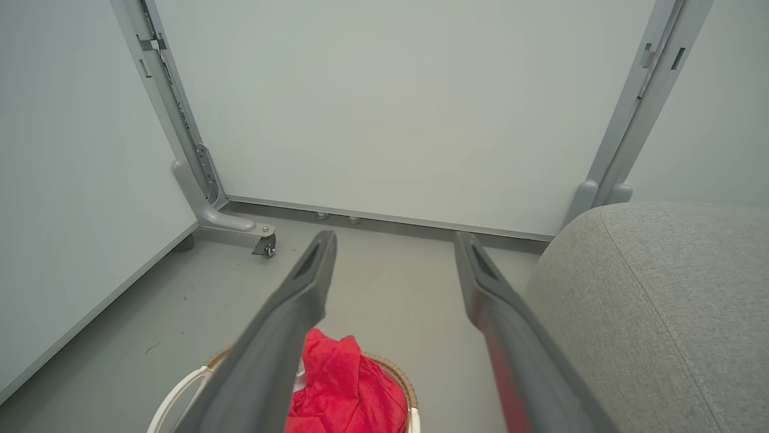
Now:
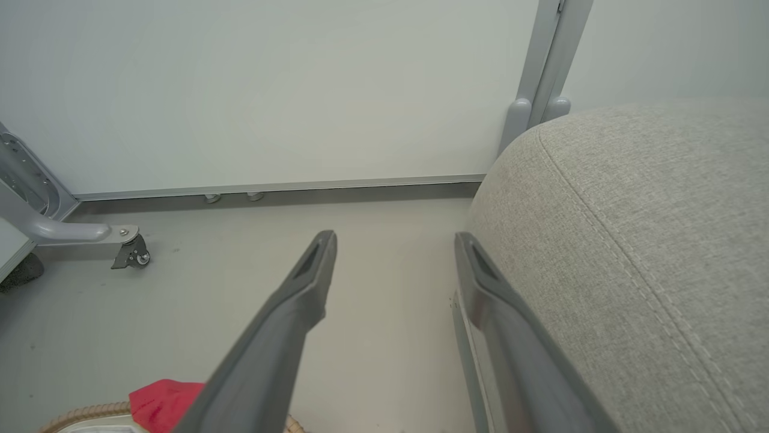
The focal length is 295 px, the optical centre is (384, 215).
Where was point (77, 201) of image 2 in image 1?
[227, 199]
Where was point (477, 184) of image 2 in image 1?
[545, 243]
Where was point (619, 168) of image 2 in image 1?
[649, 242]
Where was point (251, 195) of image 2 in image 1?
[352, 218]
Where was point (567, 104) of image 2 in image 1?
[629, 191]
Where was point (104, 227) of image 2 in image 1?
[252, 223]
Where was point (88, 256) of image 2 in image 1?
[228, 241]
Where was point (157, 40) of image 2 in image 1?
[330, 105]
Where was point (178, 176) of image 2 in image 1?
[308, 195]
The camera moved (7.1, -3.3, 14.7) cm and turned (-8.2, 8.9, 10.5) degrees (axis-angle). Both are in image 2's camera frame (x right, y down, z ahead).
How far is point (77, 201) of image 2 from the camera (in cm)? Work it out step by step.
Same point in image 1: (227, 199)
Lens distortion: too large to triangulate
Estimated depth ≈ 58.7 cm
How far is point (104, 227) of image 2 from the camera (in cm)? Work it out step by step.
Same point in image 1: (252, 223)
Lens distortion: too large to triangulate
Estimated depth ≈ 50.4 cm
